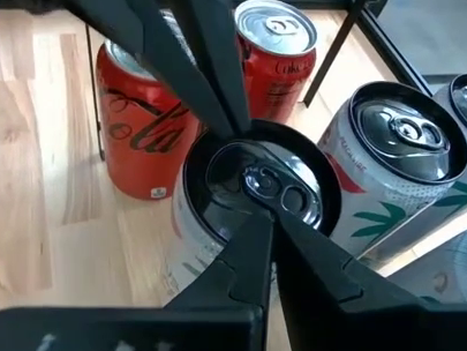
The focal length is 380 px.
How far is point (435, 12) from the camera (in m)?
2.47
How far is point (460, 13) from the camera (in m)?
2.55
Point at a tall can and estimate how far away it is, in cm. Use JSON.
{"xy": [392, 146], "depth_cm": 14.9}
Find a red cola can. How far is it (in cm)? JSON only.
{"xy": [149, 122], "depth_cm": 20.4}
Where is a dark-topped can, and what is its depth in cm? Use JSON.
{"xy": [213, 208], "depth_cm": 11.6}
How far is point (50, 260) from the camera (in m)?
0.28
